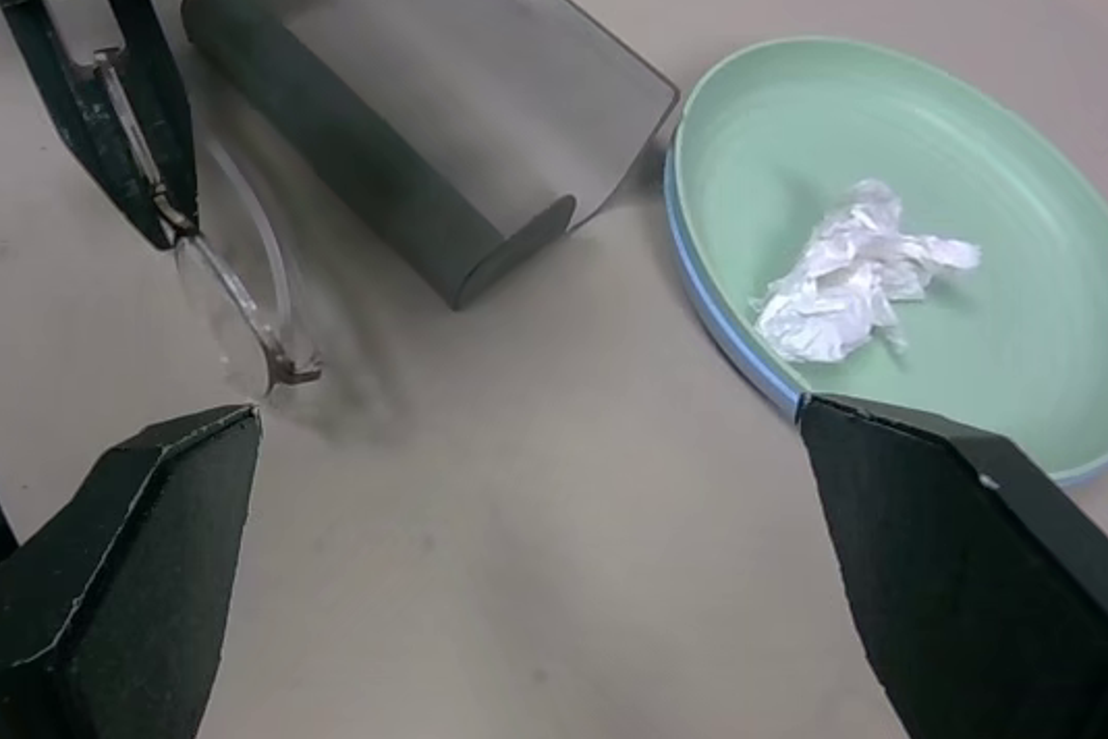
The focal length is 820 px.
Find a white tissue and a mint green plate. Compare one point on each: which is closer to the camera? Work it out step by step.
White tissue: at (857, 264), depth: about 27.7 cm
Mint green plate: at (799, 119), depth: about 31.7 cm
Depths: 27.7 < 31.7
Answer: white tissue
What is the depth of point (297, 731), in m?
0.194
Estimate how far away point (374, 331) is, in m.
0.248
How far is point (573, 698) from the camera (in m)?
0.210
